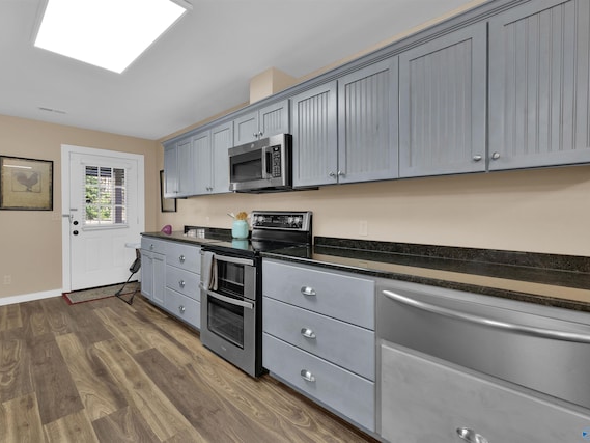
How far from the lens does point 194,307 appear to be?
2.69 meters

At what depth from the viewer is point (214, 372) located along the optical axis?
6.93 ft

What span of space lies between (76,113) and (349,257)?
3975 millimetres

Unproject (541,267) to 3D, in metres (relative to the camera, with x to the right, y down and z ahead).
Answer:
(1.25, 0.23, 1.44)

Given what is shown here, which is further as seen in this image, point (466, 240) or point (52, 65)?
point (52, 65)

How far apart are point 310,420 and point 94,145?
15.5ft

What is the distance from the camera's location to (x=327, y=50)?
223 centimetres

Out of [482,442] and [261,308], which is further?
[261,308]

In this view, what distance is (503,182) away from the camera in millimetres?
1553

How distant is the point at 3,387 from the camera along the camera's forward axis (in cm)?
191

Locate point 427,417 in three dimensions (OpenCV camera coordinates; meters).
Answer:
(0.58, 0.86, 1.23)

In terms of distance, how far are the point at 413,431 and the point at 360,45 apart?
246 centimetres

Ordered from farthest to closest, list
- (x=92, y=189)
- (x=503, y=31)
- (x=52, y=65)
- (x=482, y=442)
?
(x=92, y=189), (x=52, y=65), (x=503, y=31), (x=482, y=442)

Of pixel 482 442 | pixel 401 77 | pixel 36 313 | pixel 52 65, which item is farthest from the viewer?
pixel 36 313

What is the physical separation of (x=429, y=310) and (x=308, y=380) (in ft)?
2.98

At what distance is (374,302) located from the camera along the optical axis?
1.38 m

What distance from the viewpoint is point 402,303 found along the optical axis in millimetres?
1276

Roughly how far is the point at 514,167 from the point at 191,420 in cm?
217

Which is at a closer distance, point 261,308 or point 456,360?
point 456,360

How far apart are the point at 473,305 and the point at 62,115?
15.8ft

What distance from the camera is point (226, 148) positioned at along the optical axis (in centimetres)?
288

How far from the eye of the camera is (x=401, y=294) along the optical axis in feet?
4.23

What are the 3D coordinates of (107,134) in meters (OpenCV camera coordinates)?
(-2.98, -1.38, 4.42)
